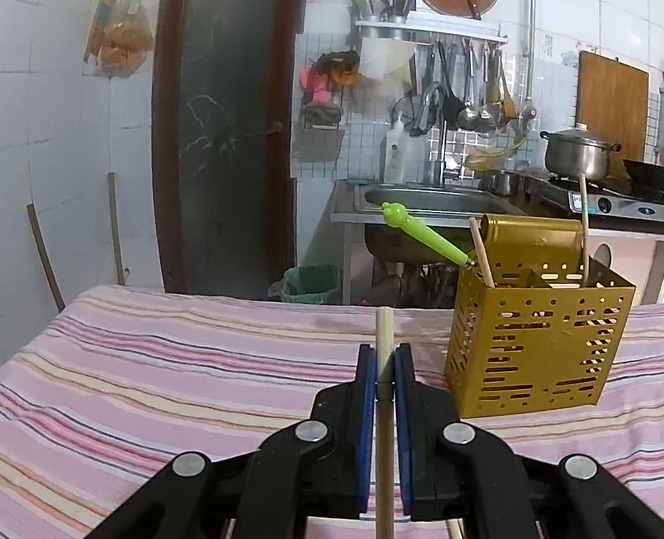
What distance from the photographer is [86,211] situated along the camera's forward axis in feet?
4.673

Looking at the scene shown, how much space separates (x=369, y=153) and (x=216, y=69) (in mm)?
741

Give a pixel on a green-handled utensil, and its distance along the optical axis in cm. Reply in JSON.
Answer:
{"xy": [426, 234], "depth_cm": 29.6}

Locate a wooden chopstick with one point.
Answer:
[384, 491]

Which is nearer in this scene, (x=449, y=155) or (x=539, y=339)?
(x=539, y=339)

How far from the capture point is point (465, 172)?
1.447 metres

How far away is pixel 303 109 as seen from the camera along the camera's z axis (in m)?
1.427

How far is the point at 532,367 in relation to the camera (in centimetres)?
29.5

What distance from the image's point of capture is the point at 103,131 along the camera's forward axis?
4.826 feet

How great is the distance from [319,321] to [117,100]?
1.608 m

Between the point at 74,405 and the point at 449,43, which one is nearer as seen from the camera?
the point at 74,405

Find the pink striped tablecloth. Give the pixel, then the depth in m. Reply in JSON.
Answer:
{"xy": [130, 396], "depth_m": 0.318}

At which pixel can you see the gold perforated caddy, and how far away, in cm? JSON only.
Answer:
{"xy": [537, 345], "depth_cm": 28.7}

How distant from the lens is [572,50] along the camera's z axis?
1.278 metres

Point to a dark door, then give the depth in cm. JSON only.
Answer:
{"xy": [229, 110], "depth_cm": 149.3}

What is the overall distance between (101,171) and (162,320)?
1.441 m

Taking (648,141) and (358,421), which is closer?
(358,421)

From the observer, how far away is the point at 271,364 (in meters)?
0.385

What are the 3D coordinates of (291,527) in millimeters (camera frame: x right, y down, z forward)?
(-7, 39, 50)

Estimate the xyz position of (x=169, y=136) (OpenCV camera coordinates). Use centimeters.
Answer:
(-71.5, -56.1, 153.1)

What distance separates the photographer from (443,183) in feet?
4.666

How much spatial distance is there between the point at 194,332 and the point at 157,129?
1.422m
